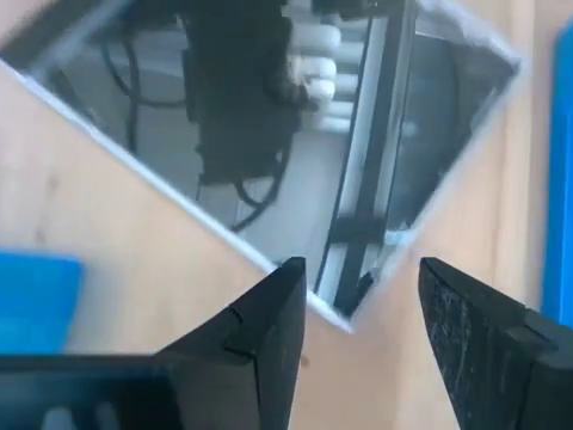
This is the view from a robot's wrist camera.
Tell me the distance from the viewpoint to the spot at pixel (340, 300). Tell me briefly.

From the viewpoint of this photo, the spot at pixel (340, 300) is 0.129 m away.

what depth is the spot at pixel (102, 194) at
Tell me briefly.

Seen from the camera, the spot at pixel (102, 194) lies at a depth of 0.128 m.

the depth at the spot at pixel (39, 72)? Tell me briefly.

From the lens, the spot at pixel (39, 72) is about 0.134 m away.

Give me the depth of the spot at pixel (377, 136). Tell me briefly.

The spot at pixel (377, 136) is at a depth of 0.138 m.

